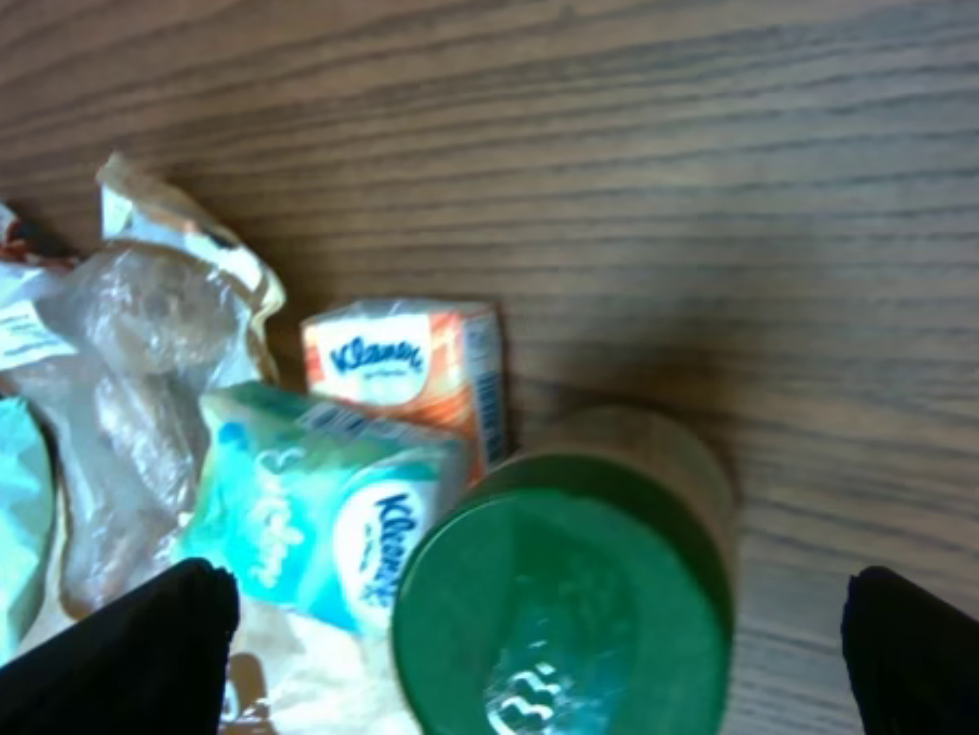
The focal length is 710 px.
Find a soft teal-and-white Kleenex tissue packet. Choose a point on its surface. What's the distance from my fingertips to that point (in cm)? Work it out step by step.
Where the fingertips would meet: pixel (551, 599), depth ≈ 9.5 cm
Soft teal-and-white Kleenex tissue packet: pixel (330, 482), depth ≈ 16.9 cm
Ahead = object depth - fingertip depth = 16.9 - 9.5 = 7.4 cm
Right of the fingertips ≈ -5.3 cm
Down from the fingertips ≈ -0.1 cm
Straight-line distance = √(ahead² + right² + down²) = √(7.4² + (-5.3)² + (-0.1)²) = 9.1 cm
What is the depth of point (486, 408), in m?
0.20
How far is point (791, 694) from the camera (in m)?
0.20
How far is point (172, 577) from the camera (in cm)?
8.4
